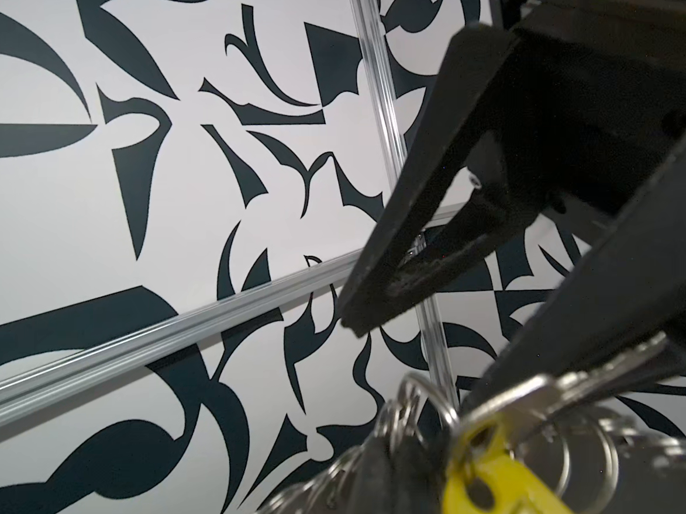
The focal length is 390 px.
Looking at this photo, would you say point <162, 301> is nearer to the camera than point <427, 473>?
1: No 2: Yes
1: No

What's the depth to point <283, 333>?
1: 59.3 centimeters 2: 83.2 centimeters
1: 59.3 centimeters

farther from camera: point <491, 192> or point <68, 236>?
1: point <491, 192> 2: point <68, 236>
2: point <68, 236>

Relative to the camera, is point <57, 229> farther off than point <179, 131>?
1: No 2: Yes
1: No

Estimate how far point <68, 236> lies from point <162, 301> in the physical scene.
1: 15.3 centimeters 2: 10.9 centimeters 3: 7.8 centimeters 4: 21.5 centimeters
2: 10.9 centimeters

